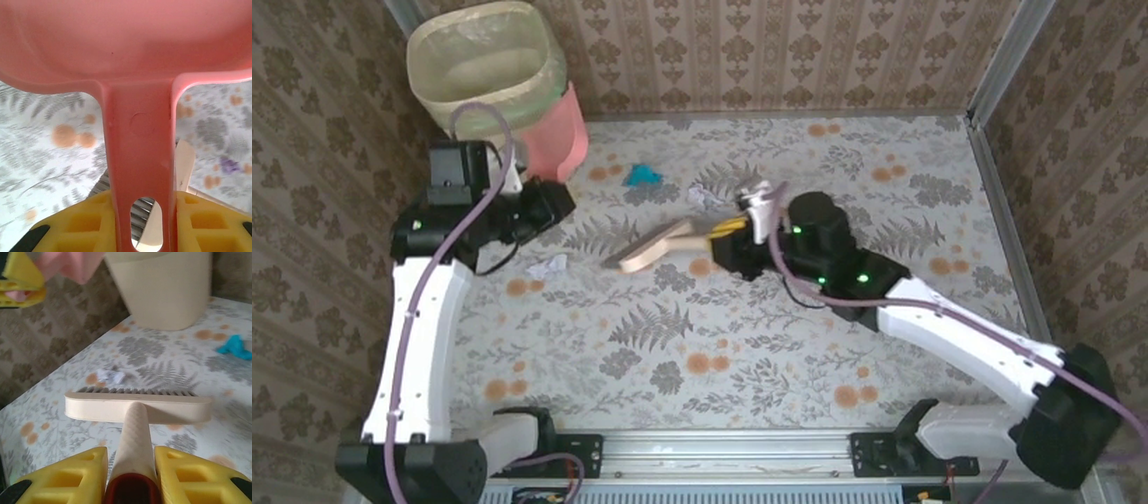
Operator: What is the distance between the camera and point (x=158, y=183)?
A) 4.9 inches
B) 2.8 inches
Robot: B
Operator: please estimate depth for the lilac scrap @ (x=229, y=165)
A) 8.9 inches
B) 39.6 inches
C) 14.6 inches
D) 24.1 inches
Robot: D
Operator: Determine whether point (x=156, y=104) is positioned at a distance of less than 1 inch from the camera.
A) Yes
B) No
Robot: B
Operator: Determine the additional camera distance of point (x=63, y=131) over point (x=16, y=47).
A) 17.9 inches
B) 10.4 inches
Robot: B
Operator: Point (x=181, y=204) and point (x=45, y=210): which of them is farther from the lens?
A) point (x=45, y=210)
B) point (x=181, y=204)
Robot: A
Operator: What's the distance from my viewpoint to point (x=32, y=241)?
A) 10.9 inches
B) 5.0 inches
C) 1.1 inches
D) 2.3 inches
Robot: D
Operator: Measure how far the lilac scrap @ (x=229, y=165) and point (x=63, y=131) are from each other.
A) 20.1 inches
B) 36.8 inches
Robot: A
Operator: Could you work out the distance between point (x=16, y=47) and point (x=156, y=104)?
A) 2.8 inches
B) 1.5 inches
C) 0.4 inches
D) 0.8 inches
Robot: A
